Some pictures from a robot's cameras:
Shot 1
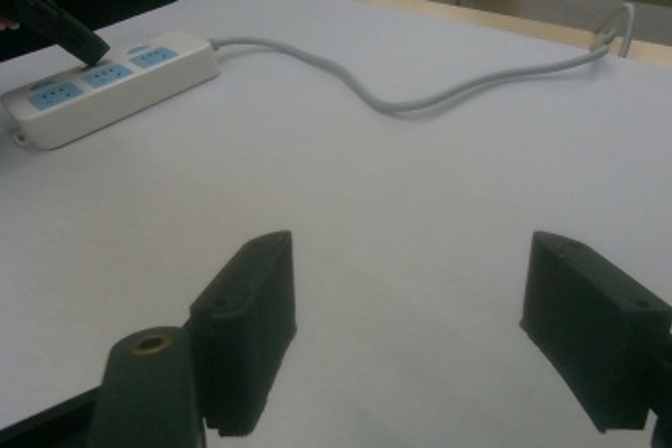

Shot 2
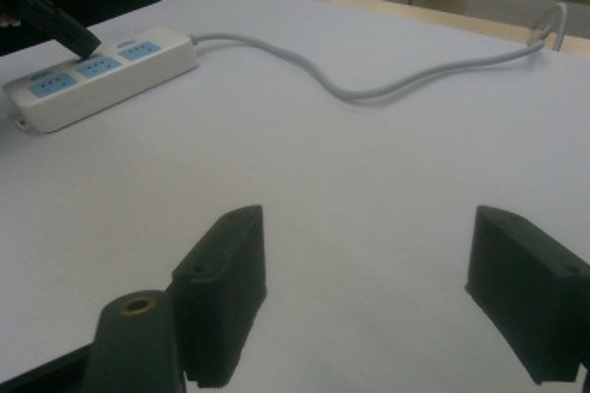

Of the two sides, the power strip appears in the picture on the left.
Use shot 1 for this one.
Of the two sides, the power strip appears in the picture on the left.
